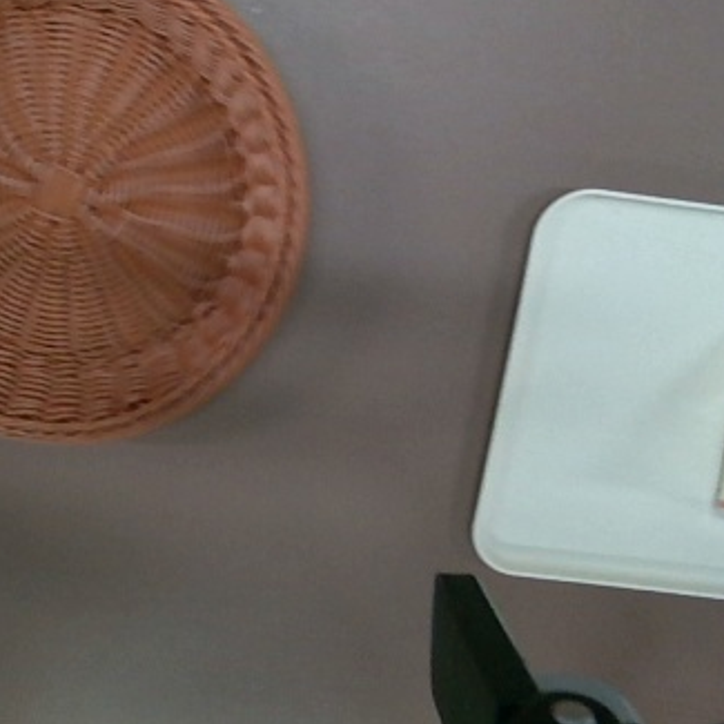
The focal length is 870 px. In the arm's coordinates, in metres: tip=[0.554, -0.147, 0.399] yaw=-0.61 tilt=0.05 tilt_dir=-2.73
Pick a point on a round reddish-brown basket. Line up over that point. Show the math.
Round reddish-brown basket: at (56, 186)
Where the gripper would land: (244, 266)
Offset right in the image ≈ -0.115 m
Offset up in the image ≈ 0.049 m
Image right, in the arm's axes = (cos(yaw), sin(yaw)) = (cos(-0.61), sin(-0.61)) = (0.820, -0.573)
Image up, in the arm's axes = (-sin(yaw), cos(yaw)) = (0.573, 0.820)
Move = offset right · image right + offset up · image up = -0.115 · (0.820, -0.573) + 0.049 · (0.573, 0.820) = (-0.066, 0.106) m
New position = tip + move = (0.554, -0.147) + (-0.066, 0.106) = (0.488, -0.041) m
Length of the move = √((-0.066)² + 0.106²) = 0.125 m
Lined up already (within 0.02 m)? 0.125 ≥ 0.02, so no
